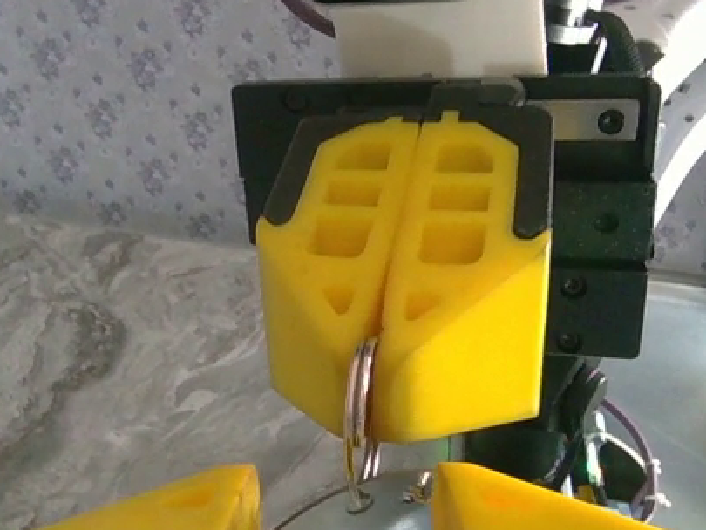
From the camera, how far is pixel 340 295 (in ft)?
0.357

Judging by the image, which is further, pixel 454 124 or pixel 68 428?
pixel 68 428

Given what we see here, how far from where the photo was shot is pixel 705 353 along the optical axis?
652mm

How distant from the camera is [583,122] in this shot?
6.39 inches

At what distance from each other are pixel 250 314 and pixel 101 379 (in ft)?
0.489

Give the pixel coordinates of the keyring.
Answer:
(363, 396)

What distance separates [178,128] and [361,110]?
65.5 centimetres

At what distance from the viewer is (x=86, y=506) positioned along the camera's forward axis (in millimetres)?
459

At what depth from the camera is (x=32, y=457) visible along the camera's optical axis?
0.489 meters

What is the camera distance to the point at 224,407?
54.6cm

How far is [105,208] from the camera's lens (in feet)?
2.775

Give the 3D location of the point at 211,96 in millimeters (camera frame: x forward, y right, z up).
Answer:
(746, -156, 186)

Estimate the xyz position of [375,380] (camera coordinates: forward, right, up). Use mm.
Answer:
(99, 3, -17)

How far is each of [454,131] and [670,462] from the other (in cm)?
49.1

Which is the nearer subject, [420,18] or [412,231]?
[412,231]

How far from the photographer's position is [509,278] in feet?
0.347

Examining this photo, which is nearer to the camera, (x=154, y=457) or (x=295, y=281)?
(x=295, y=281)

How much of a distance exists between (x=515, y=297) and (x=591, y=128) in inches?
2.89
